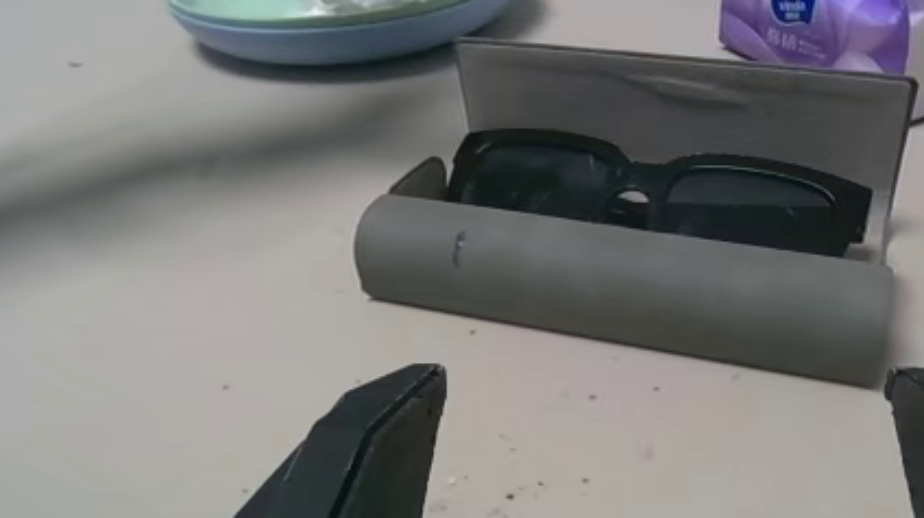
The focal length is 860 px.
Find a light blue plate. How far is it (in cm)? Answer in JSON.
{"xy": [351, 44], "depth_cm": 39.6}
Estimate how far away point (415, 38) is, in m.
0.404
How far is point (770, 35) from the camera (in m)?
0.382
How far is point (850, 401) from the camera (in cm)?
21.6
